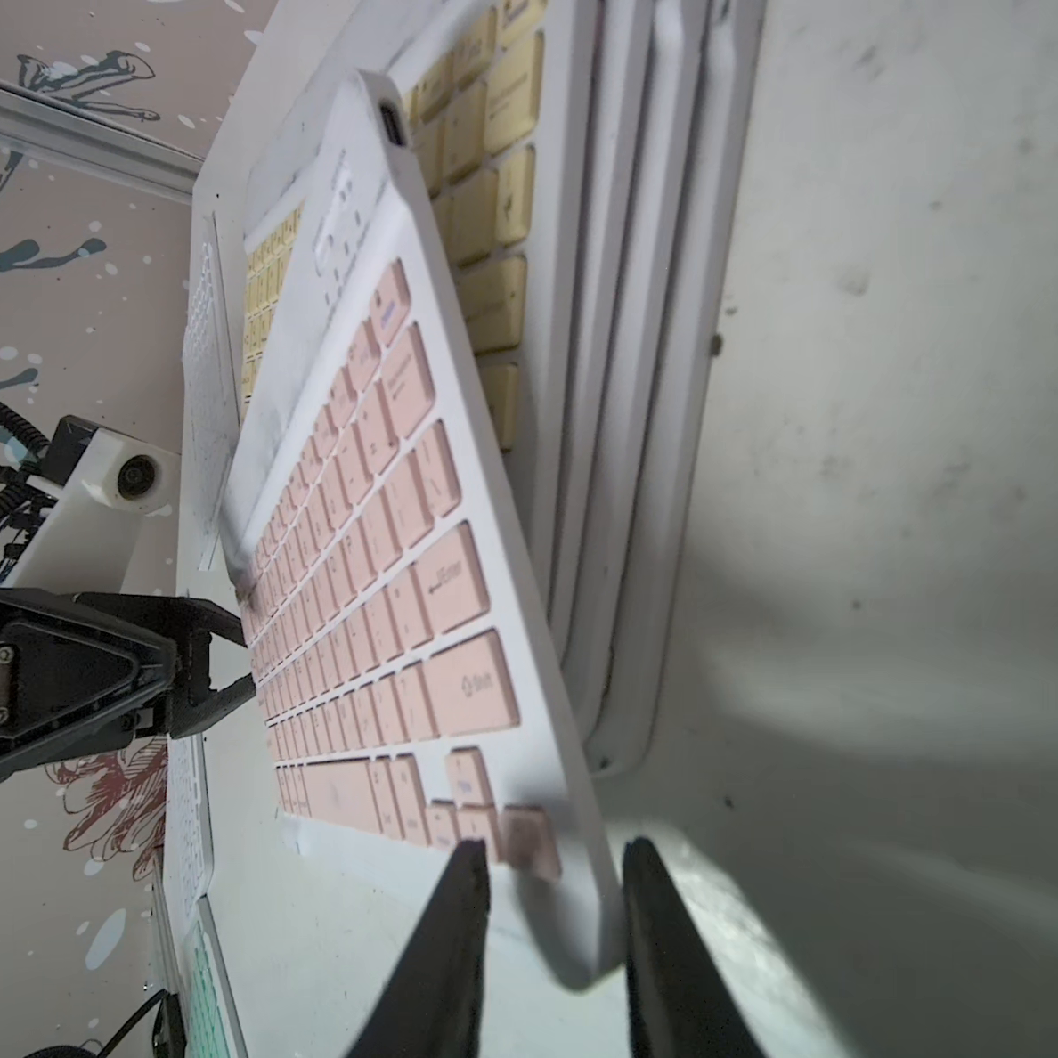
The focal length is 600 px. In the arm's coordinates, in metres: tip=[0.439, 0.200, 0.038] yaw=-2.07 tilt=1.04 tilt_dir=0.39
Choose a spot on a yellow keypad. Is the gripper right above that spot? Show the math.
Yellow keypad: at (486, 231)
Where the gripper would land: (554, 870)
Error right in the image ≈ -0.010 m
Error up in the image ≈ 0.103 m
Image right, in the arm's axes = (cos(yaw), sin(yaw)) = (cos(-2.07), sin(-2.07)) = (-0.479, -0.878)
Image up, in the arm's axes = (-sin(yaw), cos(yaw)) = (0.878, -0.479)
Move = error right × image right + error up × image up = -0.010 × (-0.479, -0.878) + 0.103 × (0.878, -0.479) = (0.095, -0.041) m
New position = tip + move = (0.439, 0.200) + (0.095, -0.041) = (0.534, 0.159) m
Distance to move = √(0.095² + (-0.041)²) = 0.103 m
Lined up (within 0.02 m)? 0.103 ≥ 0.02, so no
